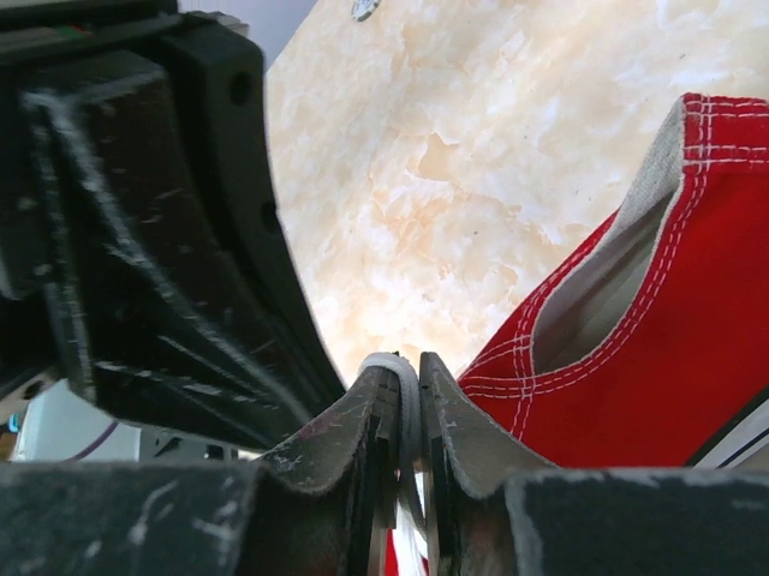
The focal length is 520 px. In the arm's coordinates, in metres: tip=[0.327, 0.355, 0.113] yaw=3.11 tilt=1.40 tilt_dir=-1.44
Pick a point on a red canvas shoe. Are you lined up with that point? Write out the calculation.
Red canvas shoe: at (719, 311)
Going straight down, the gripper lands at: (407, 363)
Offset right in the image ≈ 0.075 m
Offset up in the image ≈ 0.005 m
Image right, in the arm's axes = (cos(yaw), sin(yaw)) = (cos(3.11), sin(3.11)) = (-1.000, 0.032)
Image up, in the arm's axes = (-sin(yaw), cos(yaw)) = (-0.032, -1.000)
Move = offset right * image right + offset up * image up = 0.075 * (-1.000, 0.032) + 0.005 * (-0.032, -1.000) = (-0.075, -0.003) m
Goal = tip + move = (0.327, 0.355) + (-0.075, -0.003) = (0.252, 0.352) m
Length of the move = sqrt((-0.075)^2 + (-0.003)^2) = 0.075 m
Lined up (within 0.02 m)? 0.075 >= 0.02, so no
